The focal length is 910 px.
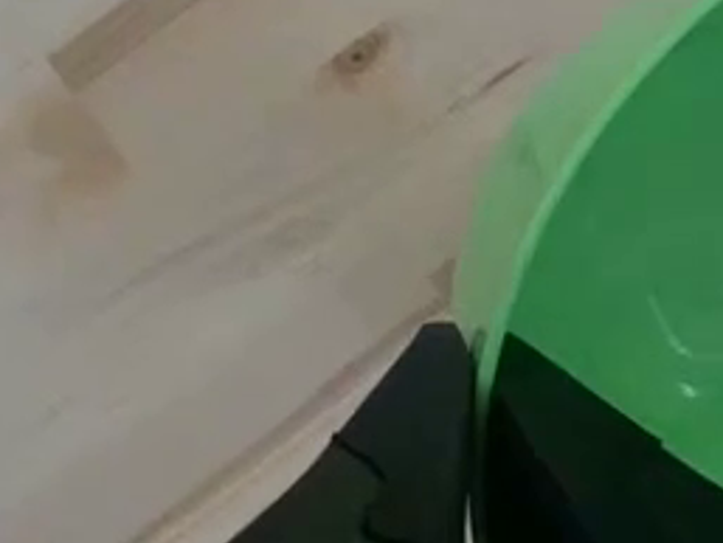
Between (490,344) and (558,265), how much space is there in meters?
0.049

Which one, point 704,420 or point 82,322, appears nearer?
point 704,420

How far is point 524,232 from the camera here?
0.093 meters

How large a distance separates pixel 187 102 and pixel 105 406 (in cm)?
8.7

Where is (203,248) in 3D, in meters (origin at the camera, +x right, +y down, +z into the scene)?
(-0.043, -0.006, 0.252)

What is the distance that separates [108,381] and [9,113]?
0.077 meters

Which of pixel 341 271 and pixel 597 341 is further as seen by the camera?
pixel 341 271

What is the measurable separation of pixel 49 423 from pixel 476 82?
151mm

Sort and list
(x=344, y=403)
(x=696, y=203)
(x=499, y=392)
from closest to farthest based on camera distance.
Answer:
1. (x=499, y=392)
2. (x=696, y=203)
3. (x=344, y=403)

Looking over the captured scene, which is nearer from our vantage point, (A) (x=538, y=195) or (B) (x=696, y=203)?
(A) (x=538, y=195)

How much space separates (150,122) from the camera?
0.800 feet

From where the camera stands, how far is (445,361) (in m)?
0.096

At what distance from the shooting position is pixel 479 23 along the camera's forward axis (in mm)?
248

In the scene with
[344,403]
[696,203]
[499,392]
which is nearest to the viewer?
[499,392]

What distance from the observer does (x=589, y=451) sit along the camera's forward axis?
74 mm

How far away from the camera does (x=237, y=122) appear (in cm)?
24.6

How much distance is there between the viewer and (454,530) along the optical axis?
65 mm

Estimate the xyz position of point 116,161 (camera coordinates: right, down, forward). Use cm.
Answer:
(-6.6, -3.0, 24.5)

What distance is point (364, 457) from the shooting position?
0.074 m

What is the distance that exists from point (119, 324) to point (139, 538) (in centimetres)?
6.2

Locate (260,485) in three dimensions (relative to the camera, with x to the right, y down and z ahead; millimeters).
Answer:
(-29, 61, 266)

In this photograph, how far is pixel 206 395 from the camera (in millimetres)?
260
